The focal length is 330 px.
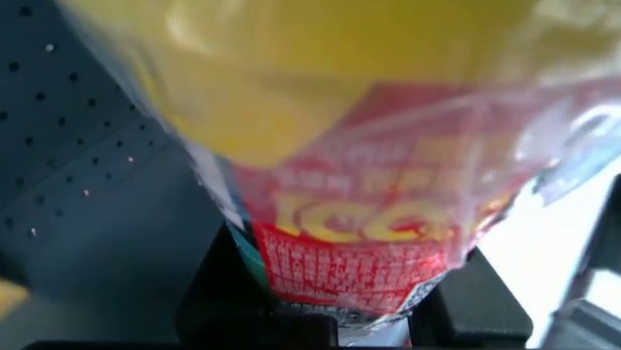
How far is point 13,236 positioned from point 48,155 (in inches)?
2.98

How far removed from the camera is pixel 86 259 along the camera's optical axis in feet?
0.89

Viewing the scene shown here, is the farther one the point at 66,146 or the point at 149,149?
the point at 149,149

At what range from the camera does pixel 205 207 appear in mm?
309

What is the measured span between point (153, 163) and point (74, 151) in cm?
7.5

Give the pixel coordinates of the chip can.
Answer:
(357, 243)

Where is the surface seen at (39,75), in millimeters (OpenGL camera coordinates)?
(-177, 65, -211)

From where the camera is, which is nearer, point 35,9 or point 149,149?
point 35,9

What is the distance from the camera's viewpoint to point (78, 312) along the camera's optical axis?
0.25m

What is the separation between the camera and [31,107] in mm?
217

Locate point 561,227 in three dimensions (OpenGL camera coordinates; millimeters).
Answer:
(372, -78, -489)

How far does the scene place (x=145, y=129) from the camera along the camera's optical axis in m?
0.31

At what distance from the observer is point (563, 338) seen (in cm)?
39.8

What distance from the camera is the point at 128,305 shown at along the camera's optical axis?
0.844 feet

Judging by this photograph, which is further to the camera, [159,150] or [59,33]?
[159,150]

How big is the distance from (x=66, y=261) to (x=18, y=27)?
0.18 meters

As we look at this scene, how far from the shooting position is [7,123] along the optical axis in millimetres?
211
